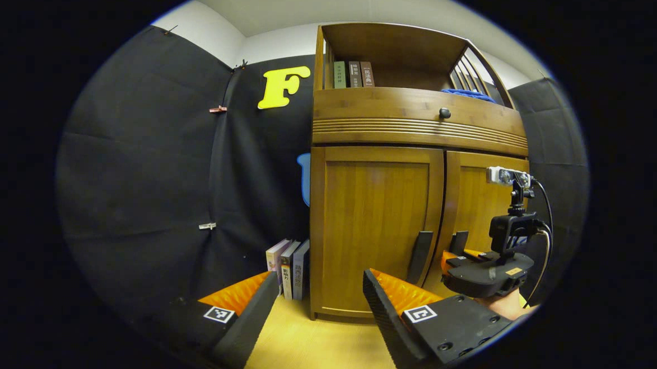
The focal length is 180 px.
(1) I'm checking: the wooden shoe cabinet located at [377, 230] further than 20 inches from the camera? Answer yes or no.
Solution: No
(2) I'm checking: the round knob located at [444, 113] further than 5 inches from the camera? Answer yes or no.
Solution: Yes
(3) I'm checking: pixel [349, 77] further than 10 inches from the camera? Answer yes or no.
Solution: Yes
